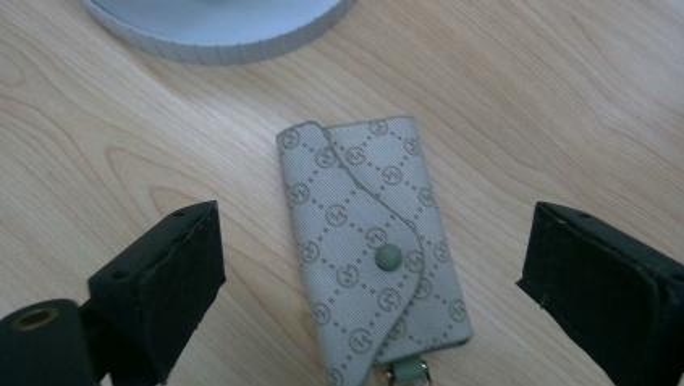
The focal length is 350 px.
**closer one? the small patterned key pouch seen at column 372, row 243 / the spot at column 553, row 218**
the spot at column 553, row 218

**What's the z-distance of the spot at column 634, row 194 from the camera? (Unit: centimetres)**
around 18.5 centimetres

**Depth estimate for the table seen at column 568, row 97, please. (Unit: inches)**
around 7.6 inches

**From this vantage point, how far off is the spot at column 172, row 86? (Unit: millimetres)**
around 172 millimetres

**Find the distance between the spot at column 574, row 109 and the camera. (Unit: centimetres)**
around 19.2 centimetres

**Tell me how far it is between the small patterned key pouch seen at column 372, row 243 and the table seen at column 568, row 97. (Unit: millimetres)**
around 145 millimetres

